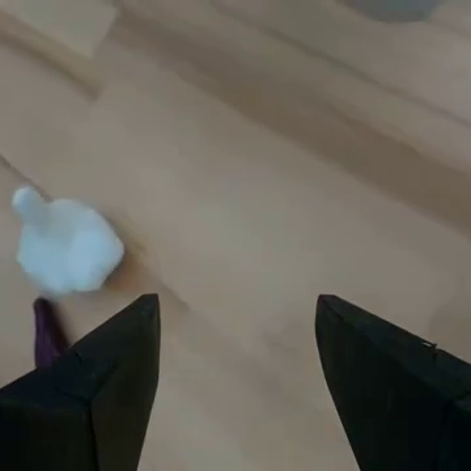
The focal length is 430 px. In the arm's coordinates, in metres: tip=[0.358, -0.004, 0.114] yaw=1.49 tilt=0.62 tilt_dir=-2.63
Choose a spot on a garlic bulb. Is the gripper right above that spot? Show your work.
Garlic bulb: at (69, 249)
Spot straight below the gripper: (311, 306)
Error right in the picture ~ -0.122 m
Error up in the picture ~ 0.030 m
Picture right, in the arm's axes = (cos(yaw), sin(yaw)) = (cos(1.49), sin(1.49)) = (0.081, 0.997)
Picture up, in the arm's axes = (-sin(yaw), cos(yaw)) = (-0.997, 0.081)
Move = error right * picture right + error up * picture up = -0.122 * (0.081, 0.997) + 0.030 * (-0.997, 0.081) = (-0.040, -0.119) m
New position = tip + move = (0.358, -0.004) + (-0.040, -0.119) = (0.318, -0.123) m
Distance to move = sqrt((-0.040)**2 + (-0.119)**2) = 0.126 m
Lined up (within 0.02 m)? 0.126 >= 0.02, so no
